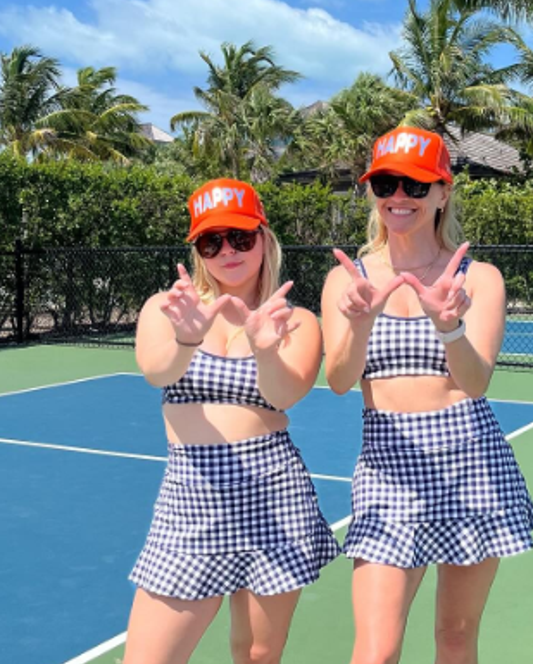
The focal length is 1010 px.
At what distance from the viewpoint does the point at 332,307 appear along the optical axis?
265cm

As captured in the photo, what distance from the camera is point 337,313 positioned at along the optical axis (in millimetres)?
2614

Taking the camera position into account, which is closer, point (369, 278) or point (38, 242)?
point (369, 278)

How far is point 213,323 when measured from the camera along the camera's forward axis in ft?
8.75

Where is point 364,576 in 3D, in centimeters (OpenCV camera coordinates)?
(25, 63, 258)

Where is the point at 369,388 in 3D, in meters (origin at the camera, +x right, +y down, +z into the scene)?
(0.28, 0.15, 2.68)

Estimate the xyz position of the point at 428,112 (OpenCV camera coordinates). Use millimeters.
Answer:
(4991, -6755, 30577)

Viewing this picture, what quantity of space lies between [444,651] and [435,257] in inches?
42.3

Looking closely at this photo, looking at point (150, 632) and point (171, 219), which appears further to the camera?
point (171, 219)

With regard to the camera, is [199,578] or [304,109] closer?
[199,578]

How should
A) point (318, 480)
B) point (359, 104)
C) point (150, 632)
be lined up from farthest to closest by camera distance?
1. point (359, 104)
2. point (318, 480)
3. point (150, 632)

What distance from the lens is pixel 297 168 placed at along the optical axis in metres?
38.8

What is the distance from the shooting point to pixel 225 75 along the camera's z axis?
136 ft

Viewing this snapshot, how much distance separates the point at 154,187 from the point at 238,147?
64.2 ft

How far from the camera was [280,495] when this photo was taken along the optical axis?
8.81 feet

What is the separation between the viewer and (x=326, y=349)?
2.62 metres

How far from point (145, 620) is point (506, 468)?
102 cm

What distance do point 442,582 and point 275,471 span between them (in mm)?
545

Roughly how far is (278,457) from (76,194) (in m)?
15.1

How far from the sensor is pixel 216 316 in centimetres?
268

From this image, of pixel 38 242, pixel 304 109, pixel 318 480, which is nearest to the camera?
pixel 318 480

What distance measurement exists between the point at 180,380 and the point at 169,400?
0.09 metres

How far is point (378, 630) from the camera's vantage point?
8.27 ft
